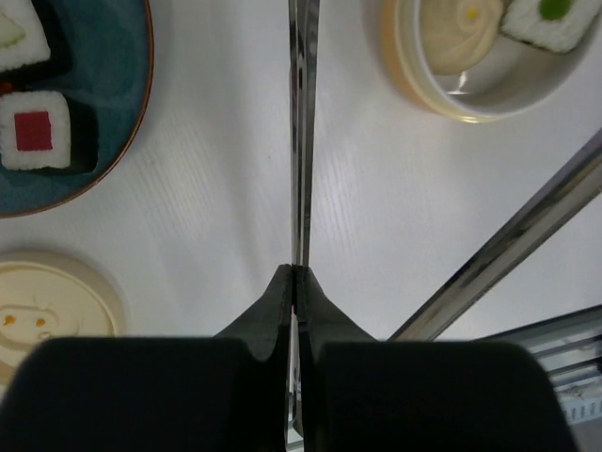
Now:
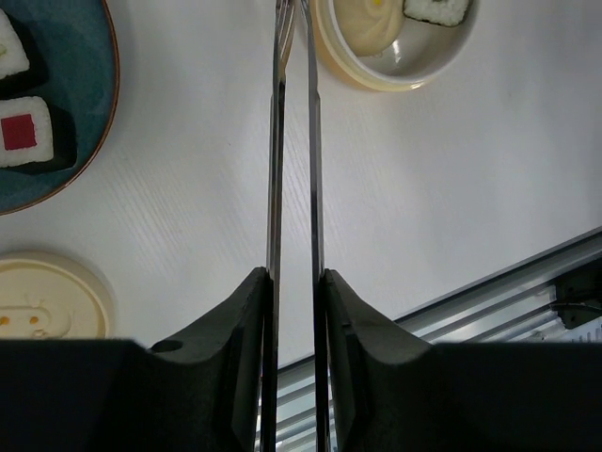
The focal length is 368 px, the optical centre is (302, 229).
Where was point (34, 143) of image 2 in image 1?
[49, 146]
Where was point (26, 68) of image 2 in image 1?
[46, 57]
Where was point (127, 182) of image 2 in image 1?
[151, 188]
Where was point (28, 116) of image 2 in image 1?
[45, 114]
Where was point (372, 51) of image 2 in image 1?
[450, 70]
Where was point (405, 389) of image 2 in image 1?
on the gripper
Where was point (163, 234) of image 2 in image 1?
[184, 247]
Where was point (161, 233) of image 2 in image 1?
[183, 245]
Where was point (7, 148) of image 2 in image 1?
[19, 148]
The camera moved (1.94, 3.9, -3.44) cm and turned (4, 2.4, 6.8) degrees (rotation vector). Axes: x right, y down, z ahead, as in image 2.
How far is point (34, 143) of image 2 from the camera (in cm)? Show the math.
In image 1: (49, 146)
Lens distortion: small
With the camera's turn undone = (49, 146) rotated by (-4, -2.4, -6.8) degrees = (22, 202)
Disparity in y = 202 − 143 = 59 px
Pixels from centre = 202 − 229 = -27 px
Depth = (focal length × move down − pixels from centre × move ahead) / disparity = (368 × 3.9 − (-27) × (-3.44)) / 59 = (1435.2 − 92.88) / 59 = 1342.32 / 59 = 22.8 cm
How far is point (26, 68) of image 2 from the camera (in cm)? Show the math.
In image 1: (46, 57)
Lens distortion: small
With the camera's turn undone = (46, 57) rotated by (-4, -2.4, -6.8) degrees = (12, 115)
Disparity in y = 115 − 68 = 47 px
Pixels from centre = 115 − 229 = -114 px
Depth = (focal length × move down − pixels from centre × move ahead) / disparity = (368 × 3.9 − (-114) × (-3.44)) / 47 = (1435.2 − 392.16) / 47 = 1043.04 / 47 = 22.2 cm
